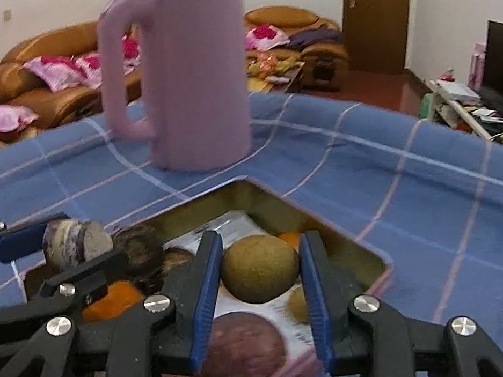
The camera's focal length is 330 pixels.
[request] From this photo, how wide is the brownish-yellow round fruit @ (258,267), in cm?
[reply] 2.8
[request] Which one's nearer, the brownish-yellow round fruit @ (258,267) or the pink kettle?
[reply] brownish-yellow round fruit
